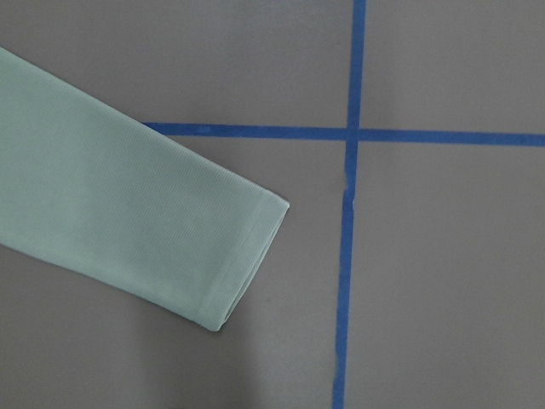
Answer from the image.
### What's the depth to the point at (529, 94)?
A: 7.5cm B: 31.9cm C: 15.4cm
B

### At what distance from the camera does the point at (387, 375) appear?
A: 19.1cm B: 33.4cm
B

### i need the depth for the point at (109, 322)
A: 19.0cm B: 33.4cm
B

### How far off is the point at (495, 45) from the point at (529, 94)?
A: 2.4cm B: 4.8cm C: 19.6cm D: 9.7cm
B

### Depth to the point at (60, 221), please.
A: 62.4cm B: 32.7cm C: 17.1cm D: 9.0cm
B

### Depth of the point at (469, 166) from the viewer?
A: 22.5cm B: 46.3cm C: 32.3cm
C

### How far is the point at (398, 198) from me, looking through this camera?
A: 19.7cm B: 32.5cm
B

